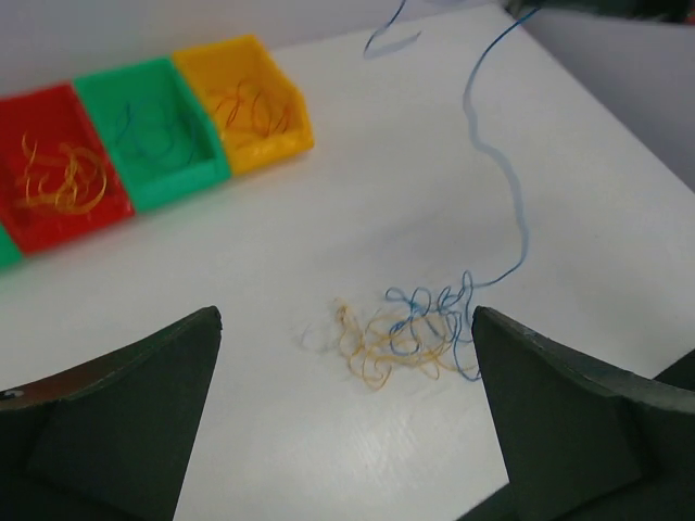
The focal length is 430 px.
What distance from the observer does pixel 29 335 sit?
0.438 m

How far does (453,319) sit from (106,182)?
42.5cm

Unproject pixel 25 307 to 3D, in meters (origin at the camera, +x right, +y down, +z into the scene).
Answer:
(-0.346, 0.043, 0.451)

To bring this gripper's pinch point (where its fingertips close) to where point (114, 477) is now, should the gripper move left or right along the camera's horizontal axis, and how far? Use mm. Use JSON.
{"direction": "left", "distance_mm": 45}

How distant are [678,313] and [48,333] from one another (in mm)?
750

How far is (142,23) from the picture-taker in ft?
1.880

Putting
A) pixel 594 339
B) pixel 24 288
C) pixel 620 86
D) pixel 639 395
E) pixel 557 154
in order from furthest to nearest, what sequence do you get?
pixel 620 86
pixel 557 154
pixel 594 339
pixel 24 288
pixel 639 395

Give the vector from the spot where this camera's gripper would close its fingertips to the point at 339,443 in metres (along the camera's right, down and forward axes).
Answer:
(-0.008, 0.159, 0.276)

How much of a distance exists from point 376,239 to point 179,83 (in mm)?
313

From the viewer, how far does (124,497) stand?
8.7 cm

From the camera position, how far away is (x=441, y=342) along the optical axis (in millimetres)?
489

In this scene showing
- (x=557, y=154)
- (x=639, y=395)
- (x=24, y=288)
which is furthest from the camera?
(x=557, y=154)

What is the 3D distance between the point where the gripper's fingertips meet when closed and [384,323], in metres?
0.349

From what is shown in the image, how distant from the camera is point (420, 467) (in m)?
0.425

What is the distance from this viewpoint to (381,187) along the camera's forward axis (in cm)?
58.7

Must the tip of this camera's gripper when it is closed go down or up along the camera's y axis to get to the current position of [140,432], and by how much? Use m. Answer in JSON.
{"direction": "down", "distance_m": 0.019}

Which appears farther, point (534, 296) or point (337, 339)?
point (534, 296)

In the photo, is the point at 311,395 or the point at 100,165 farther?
the point at 100,165

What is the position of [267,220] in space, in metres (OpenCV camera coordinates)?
(-0.103, -0.059, 0.539)

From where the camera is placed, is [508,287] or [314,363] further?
[508,287]

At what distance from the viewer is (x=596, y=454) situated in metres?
0.075

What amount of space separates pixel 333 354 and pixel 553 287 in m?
0.297

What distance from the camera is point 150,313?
46.5cm

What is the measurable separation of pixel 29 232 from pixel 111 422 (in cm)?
46.4

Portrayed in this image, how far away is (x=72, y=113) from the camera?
509mm

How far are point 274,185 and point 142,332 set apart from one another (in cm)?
24.4

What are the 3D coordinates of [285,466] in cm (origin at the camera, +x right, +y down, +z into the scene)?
(-6.2, 19.2, 41.0)
